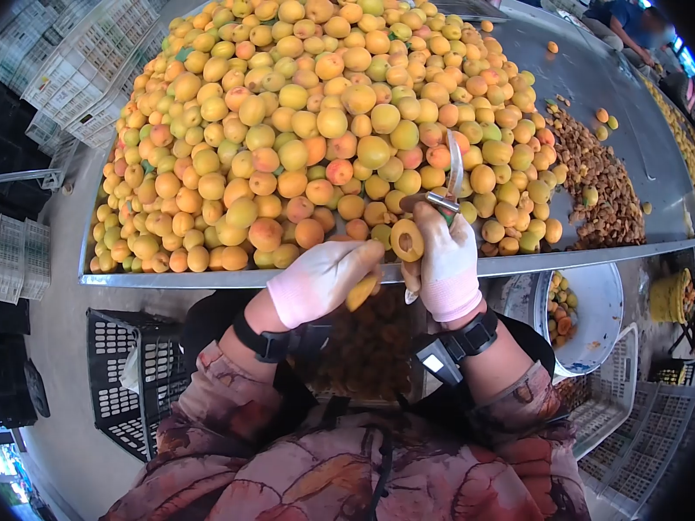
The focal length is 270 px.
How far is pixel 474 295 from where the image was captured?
0.818 feet

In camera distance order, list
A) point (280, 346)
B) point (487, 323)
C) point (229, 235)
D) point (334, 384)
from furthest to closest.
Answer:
1. point (334, 384)
2. point (229, 235)
3. point (280, 346)
4. point (487, 323)

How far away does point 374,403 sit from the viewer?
0.52 meters

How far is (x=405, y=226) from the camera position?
0.26 meters

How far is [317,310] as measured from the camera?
0.25 meters

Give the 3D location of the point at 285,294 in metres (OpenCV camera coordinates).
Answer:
(-0.058, 0.032, 0.242)

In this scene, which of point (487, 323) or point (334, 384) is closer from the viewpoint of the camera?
point (487, 323)

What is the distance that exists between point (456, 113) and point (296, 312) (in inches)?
14.46

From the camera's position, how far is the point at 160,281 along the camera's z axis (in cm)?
37.1

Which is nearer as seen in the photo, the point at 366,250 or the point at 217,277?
the point at 366,250

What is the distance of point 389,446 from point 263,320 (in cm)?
20.2

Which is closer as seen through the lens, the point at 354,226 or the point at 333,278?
the point at 333,278

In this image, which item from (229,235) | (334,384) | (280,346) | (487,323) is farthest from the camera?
(334,384)

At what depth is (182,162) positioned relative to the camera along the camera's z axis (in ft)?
1.18

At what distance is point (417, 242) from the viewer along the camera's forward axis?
0.824 feet

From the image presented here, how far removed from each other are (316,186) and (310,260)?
148 millimetres

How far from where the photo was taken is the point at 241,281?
14.40 inches

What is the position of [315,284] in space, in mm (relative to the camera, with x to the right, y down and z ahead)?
(-29, 22, 241)

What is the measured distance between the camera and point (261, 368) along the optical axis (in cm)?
26.1

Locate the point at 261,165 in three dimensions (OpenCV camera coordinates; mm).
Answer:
(-110, -123, 317)

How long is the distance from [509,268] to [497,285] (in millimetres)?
469

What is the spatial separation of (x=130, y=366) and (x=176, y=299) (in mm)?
312

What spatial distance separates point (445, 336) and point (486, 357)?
0.170 ft
